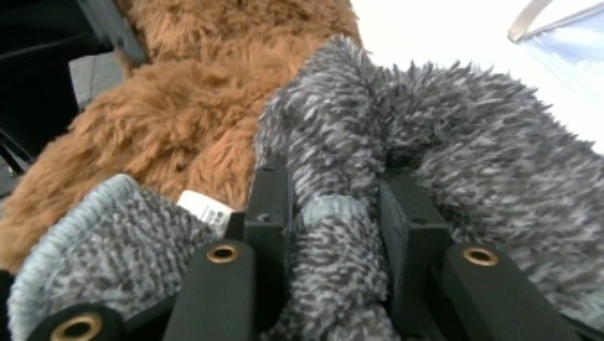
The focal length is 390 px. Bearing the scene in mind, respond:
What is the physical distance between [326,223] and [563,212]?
0.056m

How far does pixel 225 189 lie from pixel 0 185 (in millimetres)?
1466

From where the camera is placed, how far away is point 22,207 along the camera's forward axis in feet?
0.433

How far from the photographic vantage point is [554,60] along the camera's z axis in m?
0.261

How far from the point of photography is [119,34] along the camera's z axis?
0.554ft

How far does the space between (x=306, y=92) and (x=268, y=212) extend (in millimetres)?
49

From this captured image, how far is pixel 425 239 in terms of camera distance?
2.93 inches

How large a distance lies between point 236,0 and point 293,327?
160mm

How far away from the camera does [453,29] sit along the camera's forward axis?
0.296 meters

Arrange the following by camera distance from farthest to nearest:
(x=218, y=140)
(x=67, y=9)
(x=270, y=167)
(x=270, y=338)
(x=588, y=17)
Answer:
(x=67, y=9) → (x=588, y=17) → (x=218, y=140) → (x=270, y=167) → (x=270, y=338)

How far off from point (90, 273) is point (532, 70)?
0.914 feet

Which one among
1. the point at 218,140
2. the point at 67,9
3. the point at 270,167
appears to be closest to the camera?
the point at 270,167

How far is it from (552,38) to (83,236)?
30.8 cm

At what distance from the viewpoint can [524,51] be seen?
270 millimetres

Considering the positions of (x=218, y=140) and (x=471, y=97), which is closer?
(x=471, y=97)

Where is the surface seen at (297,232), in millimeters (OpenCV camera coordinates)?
(-1, 14, 87)

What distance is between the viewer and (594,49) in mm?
260

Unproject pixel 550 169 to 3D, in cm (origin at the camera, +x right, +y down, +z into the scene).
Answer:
(6.2, 0.0, 9.8)

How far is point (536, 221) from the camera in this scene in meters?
0.093

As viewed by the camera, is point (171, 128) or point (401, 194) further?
point (171, 128)

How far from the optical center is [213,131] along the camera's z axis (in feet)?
0.524

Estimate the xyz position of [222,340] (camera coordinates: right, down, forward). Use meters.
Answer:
(-0.010, 0.022, 0.050)
